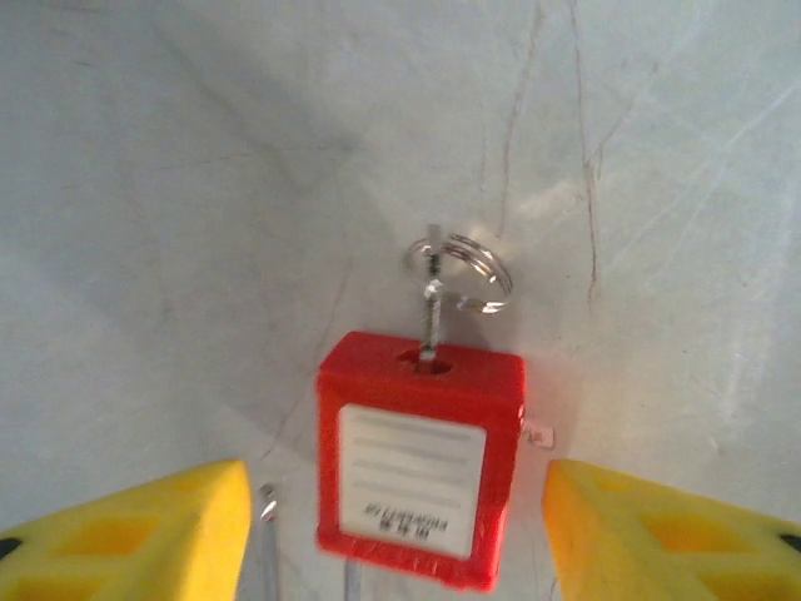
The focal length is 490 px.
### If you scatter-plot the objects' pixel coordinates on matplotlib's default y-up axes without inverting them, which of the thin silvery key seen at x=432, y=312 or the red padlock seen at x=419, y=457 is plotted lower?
the thin silvery key

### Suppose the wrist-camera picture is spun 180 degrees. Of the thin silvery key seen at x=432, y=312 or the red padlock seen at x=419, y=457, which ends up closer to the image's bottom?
the thin silvery key

